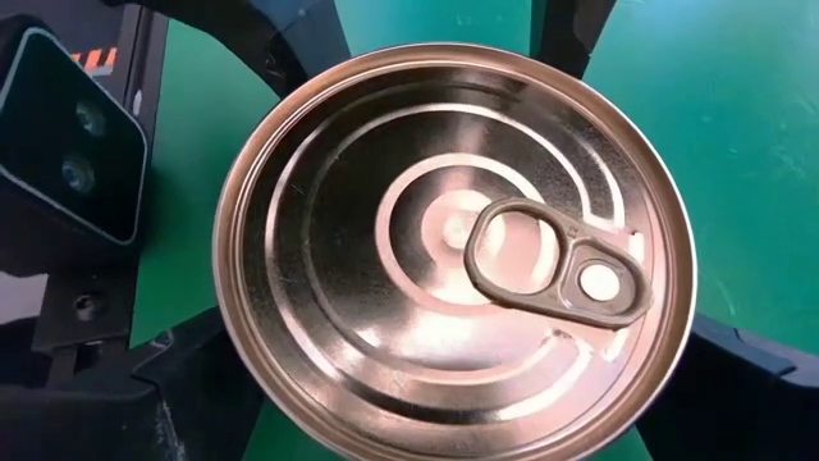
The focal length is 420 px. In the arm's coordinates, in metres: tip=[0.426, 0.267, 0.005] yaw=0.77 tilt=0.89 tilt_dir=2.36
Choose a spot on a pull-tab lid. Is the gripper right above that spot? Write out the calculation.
Pull-tab lid: pixel (454, 243)
Spot straight below the gripper: (449, 301)
Gap right in the image ≈ -0.001 m
Gap up in the image ≈ 0.002 m
Image right, in the arm's axes = (cos(yaw), sin(yaw)) = (cos(0.77), sin(0.77)) = (0.718, 0.696)
Image up, in the arm's axes = (-sin(yaw), cos(yaw)) = (-0.696, 0.718)
Move = gap right × image right + gap up × image up = -0.001 × (0.718, 0.696) + 0.002 × (-0.696, 0.718) = (-0.002, 0.001) m
Goal = tip + move = (0.426, 0.267) + (-0.002, 0.001) = (0.424, 0.268) m
Distance to move = √((-0.002)² + 0.001²) = 0.002 m
Lined up (within 0.02 m)? 0.002 < 0.02, so yes
